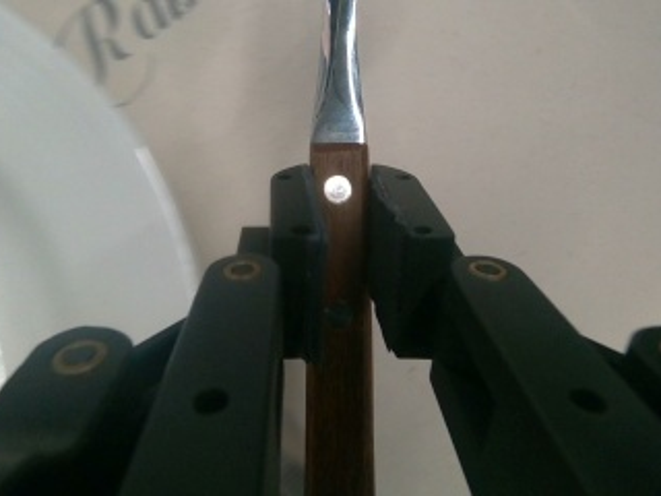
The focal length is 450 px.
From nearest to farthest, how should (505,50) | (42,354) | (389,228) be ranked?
(42,354) → (389,228) → (505,50)

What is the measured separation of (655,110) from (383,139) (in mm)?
117

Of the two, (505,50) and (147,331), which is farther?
(505,50)

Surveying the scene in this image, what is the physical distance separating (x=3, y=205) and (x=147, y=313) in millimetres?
48

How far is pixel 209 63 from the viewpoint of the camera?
0.15 meters

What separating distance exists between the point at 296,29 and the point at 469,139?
72mm

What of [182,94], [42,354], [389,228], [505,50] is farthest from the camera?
[505,50]

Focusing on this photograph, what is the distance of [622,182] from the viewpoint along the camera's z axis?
177mm

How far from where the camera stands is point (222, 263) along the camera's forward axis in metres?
0.08

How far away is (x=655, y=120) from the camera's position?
0.602 feet

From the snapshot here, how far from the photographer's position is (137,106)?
139 millimetres

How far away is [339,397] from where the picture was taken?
98 millimetres

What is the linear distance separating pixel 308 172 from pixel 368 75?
69 millimetres

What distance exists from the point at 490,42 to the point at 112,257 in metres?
0.15

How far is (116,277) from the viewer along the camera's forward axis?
0.344ft

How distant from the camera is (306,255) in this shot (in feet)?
0.27

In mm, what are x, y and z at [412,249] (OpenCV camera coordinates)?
(15, 0, 82)

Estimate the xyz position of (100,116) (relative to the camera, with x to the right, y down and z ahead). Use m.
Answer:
(-0.056, -0.032, 0.105)

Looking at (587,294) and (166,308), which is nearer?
(166,308)

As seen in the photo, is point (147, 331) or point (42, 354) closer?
point (42, 354)

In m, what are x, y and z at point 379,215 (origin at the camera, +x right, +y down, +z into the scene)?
(0.010, -0.007, 0.096)

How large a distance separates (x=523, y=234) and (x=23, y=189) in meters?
0.16

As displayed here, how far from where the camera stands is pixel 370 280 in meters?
0.10
